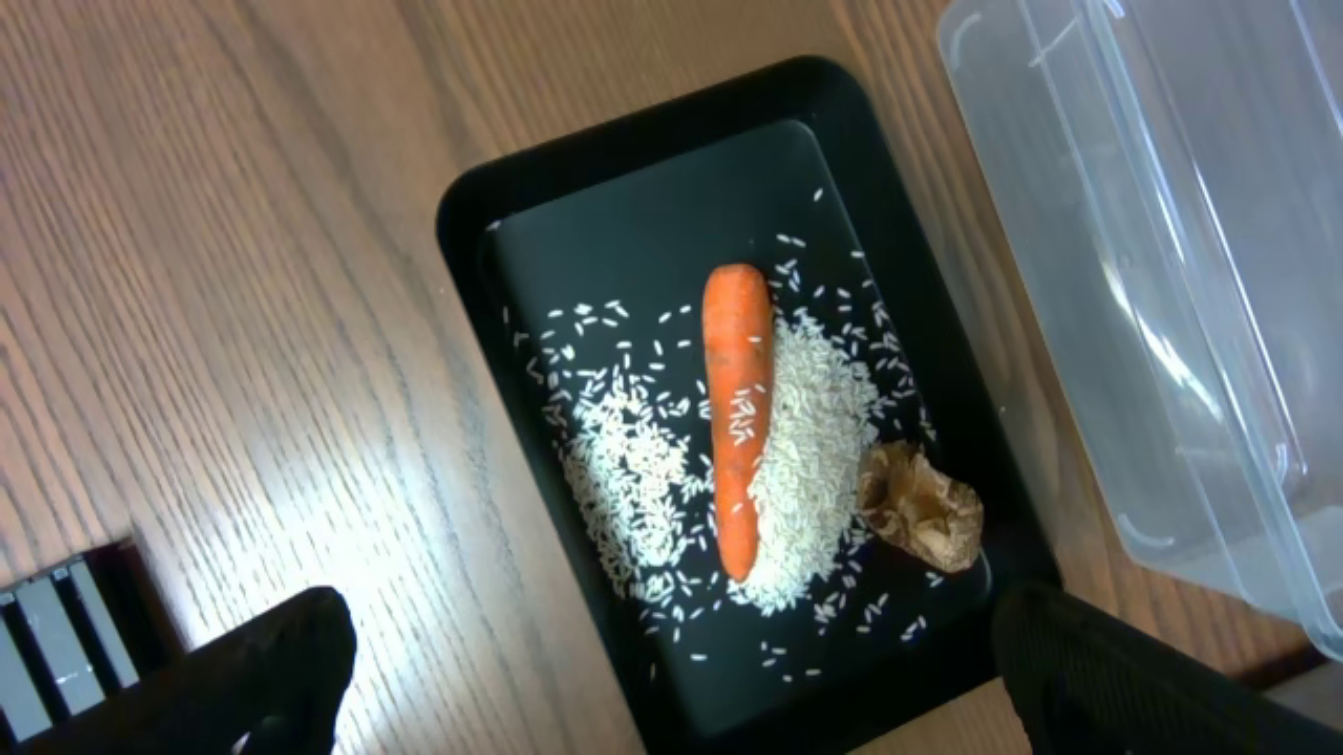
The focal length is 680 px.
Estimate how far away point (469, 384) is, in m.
0.300
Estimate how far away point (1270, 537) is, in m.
0.241
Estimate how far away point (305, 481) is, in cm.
29.0
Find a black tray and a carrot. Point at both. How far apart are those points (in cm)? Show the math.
Black tray: at (599, 219), depth ~ 30.9 cm
Carrot: at (739, 313), depth ~ 29.0 cm
Gap in the image plane ~ 7.6 cm
Depth gap = 30.9 - 29.0 = 1.9 cm
Total distance = sqrt(gap in the image plane**2 + depth gap**2) = sqrt(7.6**2 + 1.9**2) = 7.8 cm
